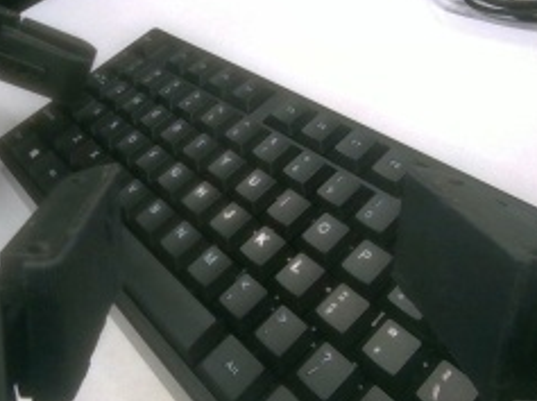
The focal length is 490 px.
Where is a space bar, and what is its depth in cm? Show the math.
Position in the image: (164, 297)
Opposite edges: (147, 318), (179, 286)
Apparent size = √((179 − 147)² + (318 − 286)²) = 45 px
Actual size ≈ 1.6 cm
Distance from the camera = focal length × actual size / apparent size = 490 × 1.6 / 45 = 17.4 cm
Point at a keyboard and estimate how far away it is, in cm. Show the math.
Position in the image: (270, 311)
Opposite edges: (169, 368), (431, 159)
Apparent size = √((431 − 169)² + (368 − 159)²) = 335 px
Actual size ≈ 12.6 cm
Distance from the camera = focal length × actual size / apparent size = 490 × 12.6 / 335 = 18.4 cm
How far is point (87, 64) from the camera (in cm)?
23.7
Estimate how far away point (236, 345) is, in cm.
16.3
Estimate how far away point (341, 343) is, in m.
0.156
